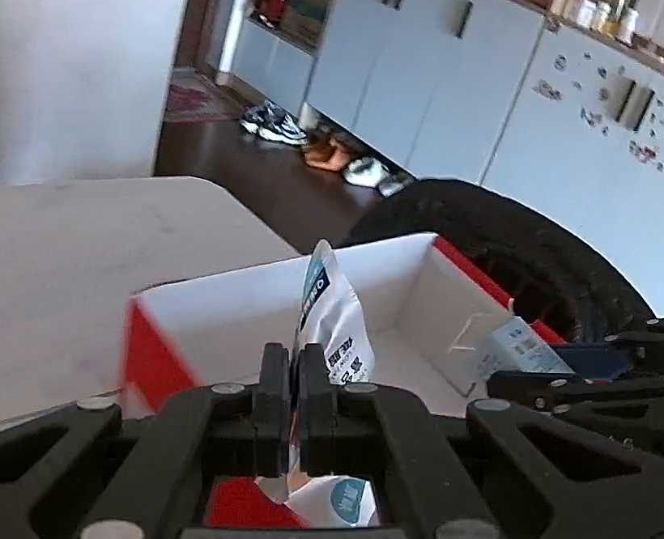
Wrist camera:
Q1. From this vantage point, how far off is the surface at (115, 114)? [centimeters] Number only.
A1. 132.8

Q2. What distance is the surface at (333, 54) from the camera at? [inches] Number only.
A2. 105.0

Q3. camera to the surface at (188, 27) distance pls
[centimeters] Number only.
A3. 316.2

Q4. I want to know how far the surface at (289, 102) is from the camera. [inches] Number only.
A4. 116.9

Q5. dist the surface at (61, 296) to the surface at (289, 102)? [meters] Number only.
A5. 2.640

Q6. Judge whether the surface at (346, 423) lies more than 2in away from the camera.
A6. Yep.

